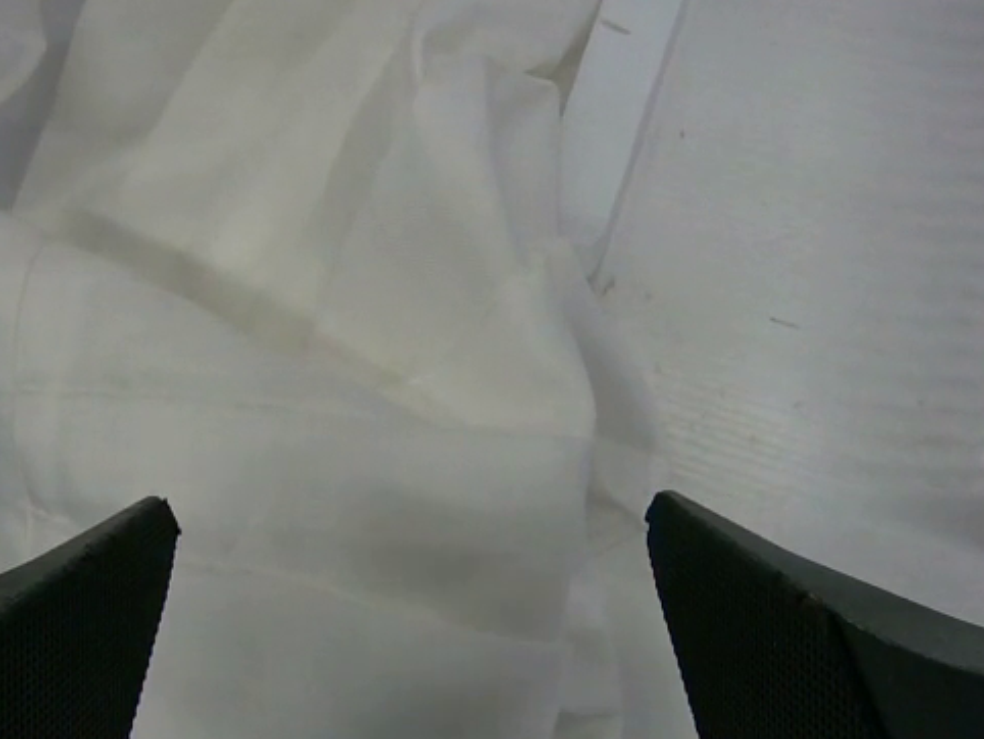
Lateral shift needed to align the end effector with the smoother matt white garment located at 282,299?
49 millimeters to the left

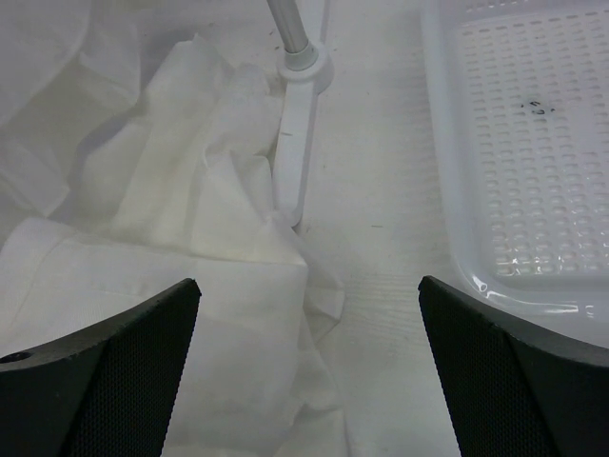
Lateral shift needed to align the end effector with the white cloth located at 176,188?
132 millimeters to the left

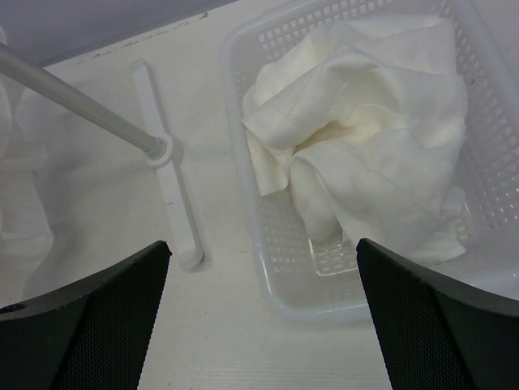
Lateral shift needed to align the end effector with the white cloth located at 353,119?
92 millimeters to the right

